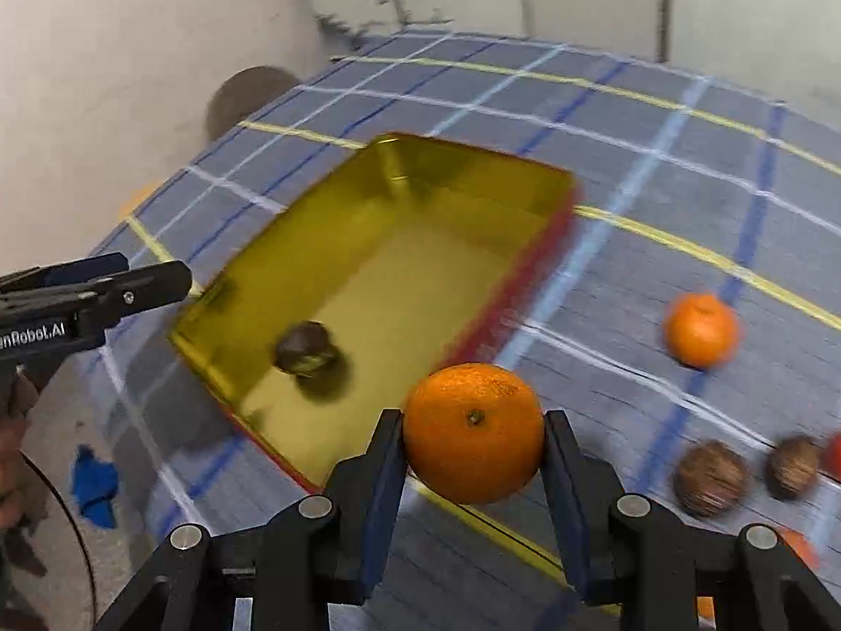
To slip past the dark fruit at (712,478) without contact, should the gripper travel along the left or right part of the frame?
Answer: left
Split the photo with one vertical cut so the orange at (473,419) and the dark fruit at (712,478) land in different parts: is the orange at (473,419) in the left or right part?
Answer: left
If both were identical tools, which would look larger to this wrist camera, the dark fruit at (712,478) or the orange at (473,419)?
Answer: the orange
